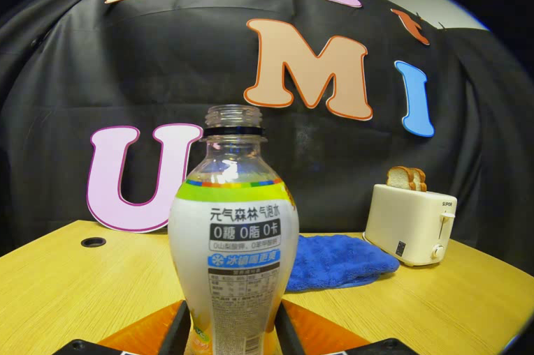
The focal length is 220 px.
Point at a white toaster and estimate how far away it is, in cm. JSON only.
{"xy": [411, 215], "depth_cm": 31.4}
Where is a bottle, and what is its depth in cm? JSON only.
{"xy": [233, 211], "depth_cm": 8.0}
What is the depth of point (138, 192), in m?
0.51
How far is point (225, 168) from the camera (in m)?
0.09
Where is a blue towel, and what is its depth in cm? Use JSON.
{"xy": [339, 261], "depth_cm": 31.6}
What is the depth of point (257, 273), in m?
0.08
